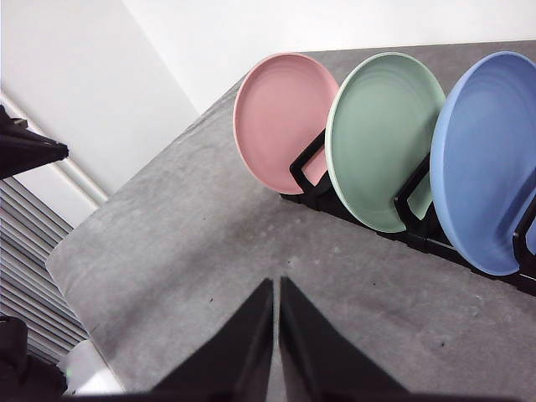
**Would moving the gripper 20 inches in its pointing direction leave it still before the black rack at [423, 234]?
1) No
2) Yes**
1

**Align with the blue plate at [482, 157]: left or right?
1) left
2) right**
2

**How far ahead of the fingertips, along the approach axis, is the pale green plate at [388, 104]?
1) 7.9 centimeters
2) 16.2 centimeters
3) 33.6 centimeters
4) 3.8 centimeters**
3

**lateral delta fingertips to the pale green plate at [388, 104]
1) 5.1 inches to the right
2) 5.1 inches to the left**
1

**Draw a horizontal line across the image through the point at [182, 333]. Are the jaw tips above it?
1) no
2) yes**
2

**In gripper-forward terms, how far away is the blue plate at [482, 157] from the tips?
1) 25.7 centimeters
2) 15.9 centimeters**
1

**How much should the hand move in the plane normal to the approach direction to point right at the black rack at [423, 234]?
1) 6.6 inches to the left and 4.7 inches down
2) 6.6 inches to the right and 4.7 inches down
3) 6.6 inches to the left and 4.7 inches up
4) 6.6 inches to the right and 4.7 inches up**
2

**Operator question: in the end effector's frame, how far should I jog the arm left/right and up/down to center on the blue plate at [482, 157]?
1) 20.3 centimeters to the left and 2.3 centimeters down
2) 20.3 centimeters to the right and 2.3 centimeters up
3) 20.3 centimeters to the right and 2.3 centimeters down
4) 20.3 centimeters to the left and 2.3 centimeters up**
3

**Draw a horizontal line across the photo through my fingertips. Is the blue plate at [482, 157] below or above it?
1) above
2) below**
1

